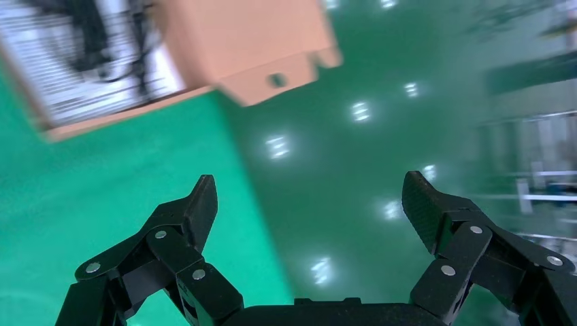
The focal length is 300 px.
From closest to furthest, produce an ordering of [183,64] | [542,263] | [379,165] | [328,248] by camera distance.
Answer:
[542,263], [183,64], [328,248], [379,165]

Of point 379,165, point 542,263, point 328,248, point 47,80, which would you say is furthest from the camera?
point 379,165

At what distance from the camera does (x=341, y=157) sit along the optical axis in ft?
1.981

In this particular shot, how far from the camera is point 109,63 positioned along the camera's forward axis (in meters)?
0.338

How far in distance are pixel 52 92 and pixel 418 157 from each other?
31.26 inches

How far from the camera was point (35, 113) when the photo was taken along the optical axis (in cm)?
30.0

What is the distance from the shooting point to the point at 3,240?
0.930 ft

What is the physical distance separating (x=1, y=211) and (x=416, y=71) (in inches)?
35.91

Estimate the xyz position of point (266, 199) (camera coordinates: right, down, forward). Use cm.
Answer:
(-3.9, 5.3, 47.8)

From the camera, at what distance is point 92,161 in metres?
0.331

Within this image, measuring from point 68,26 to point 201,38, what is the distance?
13.7 cm

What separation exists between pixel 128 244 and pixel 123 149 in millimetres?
295

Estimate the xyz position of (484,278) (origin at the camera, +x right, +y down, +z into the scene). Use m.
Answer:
(0.066, 0.038, 0.100)

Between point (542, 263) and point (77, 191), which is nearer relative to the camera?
point (542, 263)

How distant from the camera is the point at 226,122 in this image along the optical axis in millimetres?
436

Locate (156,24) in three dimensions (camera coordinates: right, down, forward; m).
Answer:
(-0.166, -0.176, 0.365)

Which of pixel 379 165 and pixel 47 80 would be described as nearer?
pixel 47 80

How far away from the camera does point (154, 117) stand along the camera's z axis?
1.227ft

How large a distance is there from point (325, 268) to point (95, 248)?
1.243ft

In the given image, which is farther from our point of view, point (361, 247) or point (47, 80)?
point (361, 247)

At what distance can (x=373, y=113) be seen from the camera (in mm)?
691

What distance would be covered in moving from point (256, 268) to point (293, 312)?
41.5 centimetres

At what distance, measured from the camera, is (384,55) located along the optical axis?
2.416ft
